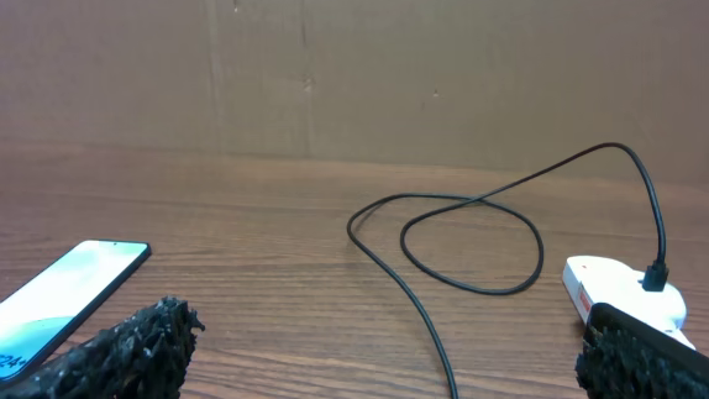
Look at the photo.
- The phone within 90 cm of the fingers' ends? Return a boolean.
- True
